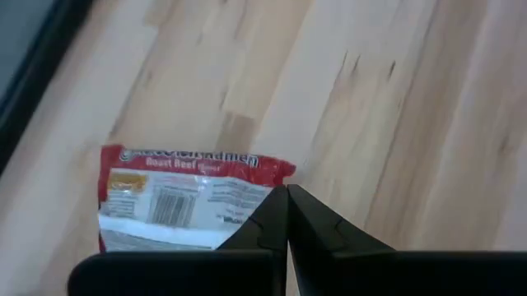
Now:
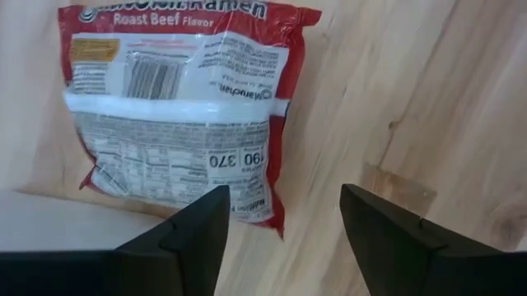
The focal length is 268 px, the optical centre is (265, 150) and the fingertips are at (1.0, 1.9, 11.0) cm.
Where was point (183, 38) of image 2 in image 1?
[197, 177]
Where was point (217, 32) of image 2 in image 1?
[223, 176]
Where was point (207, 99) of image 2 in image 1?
[215, 229]
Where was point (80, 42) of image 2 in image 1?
[117, 174]
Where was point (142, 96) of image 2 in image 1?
[163, 222]
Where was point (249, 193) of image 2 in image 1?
out of view
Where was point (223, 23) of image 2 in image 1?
[227, 170]
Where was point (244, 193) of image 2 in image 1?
out of view
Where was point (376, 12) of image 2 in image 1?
[335, 160]
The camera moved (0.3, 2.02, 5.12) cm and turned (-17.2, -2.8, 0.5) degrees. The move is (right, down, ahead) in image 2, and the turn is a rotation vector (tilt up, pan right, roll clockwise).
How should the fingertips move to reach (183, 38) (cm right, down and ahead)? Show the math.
Match in image 1: (197, 177)
Lens distortion: small
With the camera's turn undone = (197, 177) rotated by (17.2, 2.8, -0.5) degrees = (210, 96)
Shift in y = 96 - 38 = 58 px
Pixels from centre = 96 - 150 = -54 px
Depth = (focal length · move down - pixels from centre · move ahead) / shift = (268 · 2.02 - (-54) · 5.12) / 58 = (541.36 - (-276.48)) / 58 = 817.84 / 58 = 14.1 cm
Right of the camera = (x - centre x) · depth / focal length = (183 - 265) · 14.1 / 268 = -4.3 cm
Down from the camera = (y - centre y) · depth / focal length = (38 - 150) · 14.1 / 268 = -5.9 cm
Offset = (right, down, depth) - fingertips = (-4.3, -5.9, 14.1) - (1.0, 1.9, 11.0) = (-5.3, -7.8, 3.1) cm
If I closed now, would that point be between the fingertips? no
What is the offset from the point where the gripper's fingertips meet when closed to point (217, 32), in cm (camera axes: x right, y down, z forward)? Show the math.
Match in image 1: (223, 176)
Lens distortion: small
With the camera's turn undone = (223, 176) rotated by (17.2, 2.8, -0.5) degrees = (236, 95)
Shift in y = 95 - 32 = 63 px
Pixels from centre = 95 - 150 = -55 px
Depth = (focal length · move down - pixels from centre · move ahead) / shift = (268 · 2.02 - (-55) · 5.12) / 63 = (541.36 - (-281.6)) / 63 = 822.96 / 63 = 13.1 cm
Right of the camera = (x - centre x) · depth / focal length = (217 - 265) · 13.1 / 268 = -2.3 cm
Down from the camera = (y - centre y) · depth / focal length = (32 - 150) · 13.1 / 268 = -5.8 cm
Offset = (right, down, depth) - fingertips = (-2.3, -5.8, 13.1) - (1.0, 1.9, 11.0) = (-3.3, -7.7, 2.1) cm
If I closed now, would that point be between the fingertips? no
